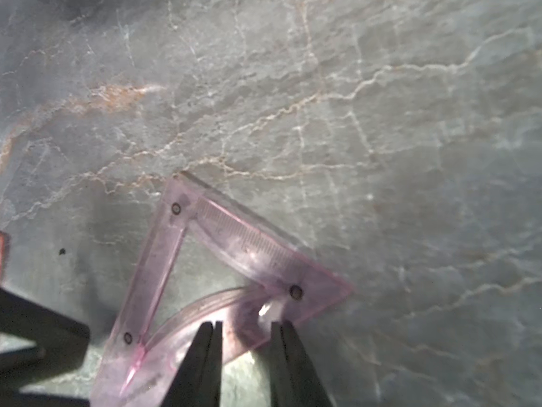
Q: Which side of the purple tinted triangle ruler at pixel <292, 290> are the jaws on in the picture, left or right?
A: Left.
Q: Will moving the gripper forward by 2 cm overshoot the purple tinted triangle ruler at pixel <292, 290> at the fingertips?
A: Yes.
